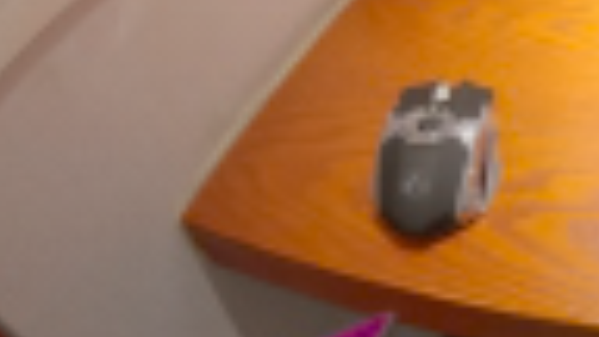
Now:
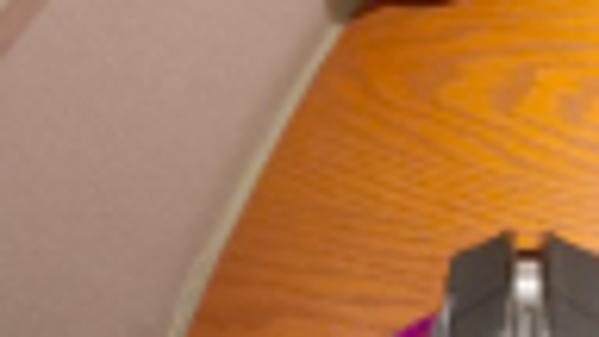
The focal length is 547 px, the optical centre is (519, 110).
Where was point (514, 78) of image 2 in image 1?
[464, 9]
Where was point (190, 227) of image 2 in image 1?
[258, 71]
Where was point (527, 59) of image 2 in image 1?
[474, 1]
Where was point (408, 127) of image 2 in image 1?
[396, 33]
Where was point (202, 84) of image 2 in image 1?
out of view
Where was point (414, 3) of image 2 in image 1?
out of view
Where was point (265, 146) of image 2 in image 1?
[307, 43]
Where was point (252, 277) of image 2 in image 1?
[292, 103]
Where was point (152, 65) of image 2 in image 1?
out of view
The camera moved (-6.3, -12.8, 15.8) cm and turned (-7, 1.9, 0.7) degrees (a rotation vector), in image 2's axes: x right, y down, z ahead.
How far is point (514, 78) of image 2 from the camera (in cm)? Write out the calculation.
Match in image 1: (464, 9)
Lens distortion: small
Without the rotation = (464, 9) rotated by (7, -1.9, -0.7) degrees = (442, -62)
Parallax in y = -62 - 78 = -140 px
Pixels from centre = -62 - 110 = -172 px
Depth = (focal length * move down - pixels from centre * move ahead) / parallax = (547 * (-12.8) - (-172) * 15.8) / (-140) = (-7001.6 - (-2717.6)) / (-140) = -4284 / (-140) = 30.6 cm
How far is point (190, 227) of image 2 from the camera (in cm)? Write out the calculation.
Match in image 1: (258, 71)
Lens distortion: too large to triangulate
Depth by eye ≈ 21.4 cm
